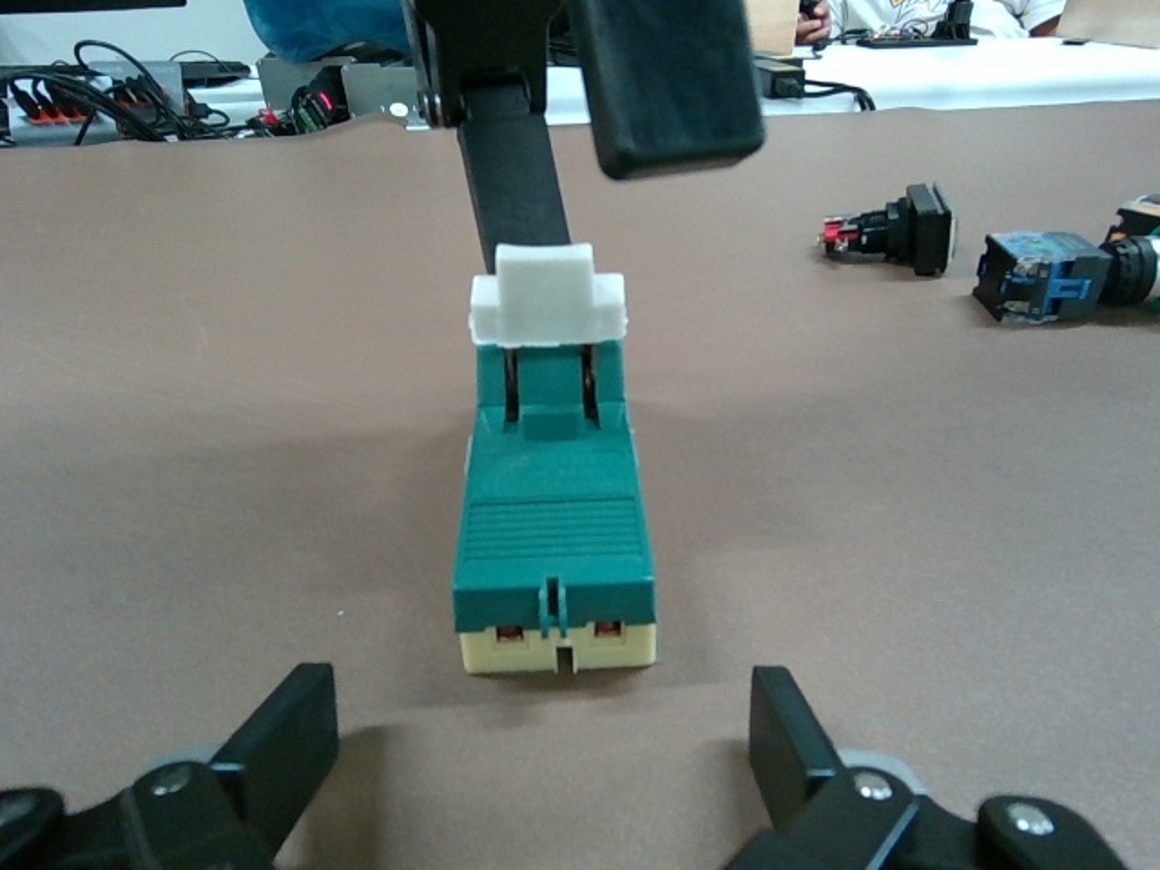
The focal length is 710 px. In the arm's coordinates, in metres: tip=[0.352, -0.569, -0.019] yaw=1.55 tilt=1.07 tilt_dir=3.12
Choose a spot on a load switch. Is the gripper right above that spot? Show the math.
Load switch: pixel (553, 526)
Going straight down, the gripper lands at: (541, 708)
Error right in the picture ≈ 0.004 m
Error up in the picture ≈ 0.020 m
Picture right, in the arm's axes = (cos(yaw), sin(yaw)) = (cos(1.55), sin(1.55)) = (0.021, 1.000)
Picture up, in the arm's axes = (-sin(yaw), cos(yaw)) = (-1.000, 0.021)
Move = error right × picture right + error up × picture up = 0.004 × (0.021, 1.000) + 0.020 × (-1.000, 0.021) = (-0.020, 0.004) m
New position = tip + move = (0.352, -0.569) + (-0.020, 0.004) = (0.332, -0.565) m
Length of the move = √((-0.020)² + 0.004²) = 0.02040 m
Lined up (within 0.02 m)? 0.02040 ≥ 0.02, so no
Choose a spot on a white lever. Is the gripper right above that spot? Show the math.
White lever: pixel (550, 299)
Going straight down, the gripper lands at: (541, 708)
Error right in the picture ≈ 0.003 m
Error up in the picture ≈ 0.072 m
Picture right, in the arm's axes = (cos(yaw), sin(yaw)) = (cos(1.55), sin(1.55)) = (0.021, 1.000)
Picture up, in the arm's axes = (-sin(yaw), cos(yaw)) = (-1.000, 0.021)
Move = error right × picture right + error up × picture up = 0.003 × (0.021, 1.000) + 0.072 × (-1.000, 0.021) = (-0.072, 0.005) m
New position = tip + move = (0.352, -0.569) + (-0.072, 0.005) = (0.280, -0.564) m
Length of the move = √((-0.072)² + 0.005²) = 0.072 m
Lined up (within 0.02 m)? 0.072 ≥ 0.02, so no
